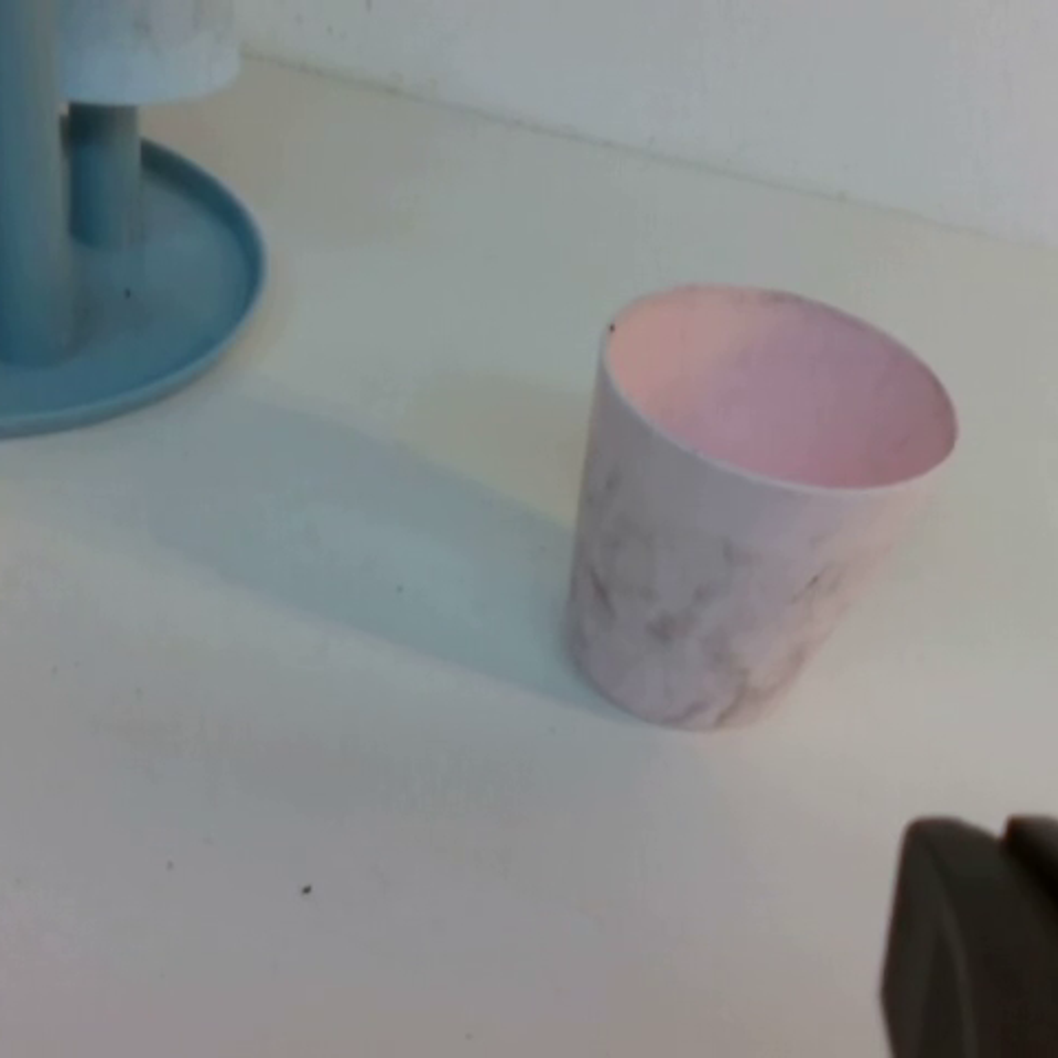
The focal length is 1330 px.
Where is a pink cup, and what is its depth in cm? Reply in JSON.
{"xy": [770, 435], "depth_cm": 35.2}
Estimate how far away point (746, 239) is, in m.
0.546
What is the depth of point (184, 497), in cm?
37.2
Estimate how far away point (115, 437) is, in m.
0.385
